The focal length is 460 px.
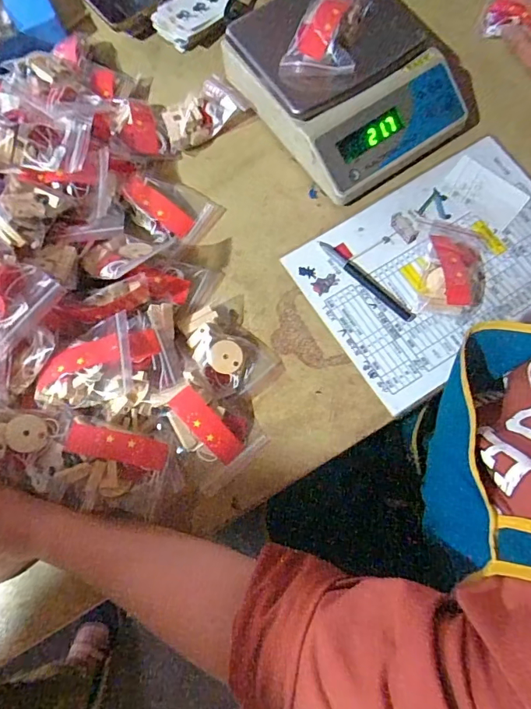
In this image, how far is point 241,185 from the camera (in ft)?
1.810

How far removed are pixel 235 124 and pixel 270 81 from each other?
2.86 inches

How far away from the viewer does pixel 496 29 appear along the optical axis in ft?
1.923

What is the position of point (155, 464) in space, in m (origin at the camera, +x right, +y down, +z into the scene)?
(-0.103, 0.103, 0.427)

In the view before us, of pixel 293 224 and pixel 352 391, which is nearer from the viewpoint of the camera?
pixel 352 391

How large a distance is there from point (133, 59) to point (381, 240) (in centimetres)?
42.8

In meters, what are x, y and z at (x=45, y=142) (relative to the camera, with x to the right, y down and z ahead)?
(-0.225, -0.216, 0.466)

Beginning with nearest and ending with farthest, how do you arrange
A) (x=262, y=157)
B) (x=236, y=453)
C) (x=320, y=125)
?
(x=236, y=453) → (x=320, y=125) → (x=262, y=157)

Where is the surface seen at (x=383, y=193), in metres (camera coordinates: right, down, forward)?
(0.138, -0.188, 0.535)

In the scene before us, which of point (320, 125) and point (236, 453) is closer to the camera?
point (236, 453)

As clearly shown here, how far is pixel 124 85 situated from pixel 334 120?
276 millimetres

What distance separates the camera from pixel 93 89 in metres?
0.556

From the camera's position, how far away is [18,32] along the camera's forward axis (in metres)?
0.572

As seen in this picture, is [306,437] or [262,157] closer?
[306,437]

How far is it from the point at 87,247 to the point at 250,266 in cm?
17.3

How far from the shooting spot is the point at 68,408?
0.428 metres

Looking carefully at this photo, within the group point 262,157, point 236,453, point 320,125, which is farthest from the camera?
point 262,157

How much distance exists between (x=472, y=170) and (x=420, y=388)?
0.907 feet

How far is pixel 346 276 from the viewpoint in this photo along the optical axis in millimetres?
503

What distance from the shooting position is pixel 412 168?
536 mm

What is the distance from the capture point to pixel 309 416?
1.532 ft

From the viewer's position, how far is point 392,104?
1.677 ft

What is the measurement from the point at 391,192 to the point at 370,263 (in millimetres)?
96
